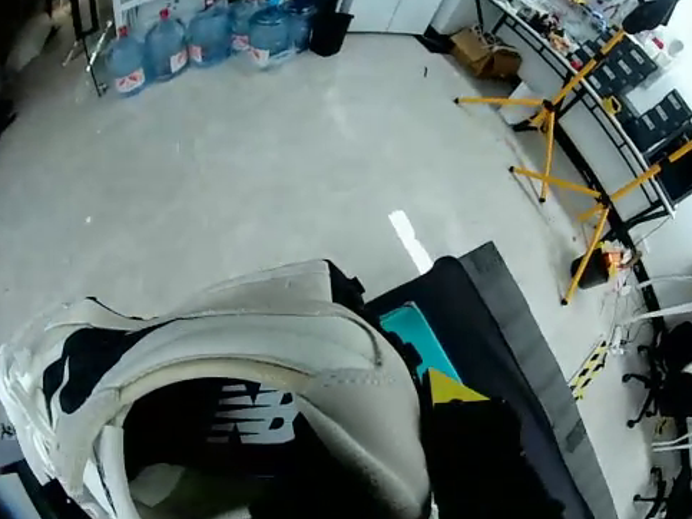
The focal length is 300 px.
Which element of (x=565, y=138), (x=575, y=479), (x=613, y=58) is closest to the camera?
(x=575, y=479)

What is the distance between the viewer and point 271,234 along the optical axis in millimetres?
1240

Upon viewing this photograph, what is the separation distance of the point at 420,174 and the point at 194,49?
65.44 inches

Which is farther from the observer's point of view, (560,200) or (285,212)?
(560,200)

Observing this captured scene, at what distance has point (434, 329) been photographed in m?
0.42

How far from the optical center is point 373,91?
5.598 feet

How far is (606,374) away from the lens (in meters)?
1.30

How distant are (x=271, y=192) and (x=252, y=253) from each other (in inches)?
11.57

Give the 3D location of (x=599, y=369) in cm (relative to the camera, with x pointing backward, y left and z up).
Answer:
(-130.2, -155.5, -71.9)

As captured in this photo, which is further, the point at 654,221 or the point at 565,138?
the point at 565,138

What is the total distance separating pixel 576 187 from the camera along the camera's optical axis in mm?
1379

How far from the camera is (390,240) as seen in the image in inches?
52.96

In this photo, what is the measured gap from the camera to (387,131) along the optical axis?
62.80 inches

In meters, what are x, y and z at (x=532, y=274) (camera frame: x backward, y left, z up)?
(-1.449, -1.032, -0.086)

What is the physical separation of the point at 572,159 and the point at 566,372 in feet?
6.11

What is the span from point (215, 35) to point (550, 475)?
2.39m

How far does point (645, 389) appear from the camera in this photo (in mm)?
1322

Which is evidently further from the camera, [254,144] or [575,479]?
[254,144]

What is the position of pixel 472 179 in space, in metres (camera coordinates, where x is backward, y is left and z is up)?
(-1.599, -0.720, 0.471)

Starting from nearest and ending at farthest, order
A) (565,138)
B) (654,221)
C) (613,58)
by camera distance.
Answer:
(613,58)
(654,221)
(565,138)

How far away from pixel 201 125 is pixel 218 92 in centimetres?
28.1

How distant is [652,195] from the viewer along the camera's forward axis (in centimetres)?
134.1

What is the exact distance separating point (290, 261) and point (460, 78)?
6.716 ft
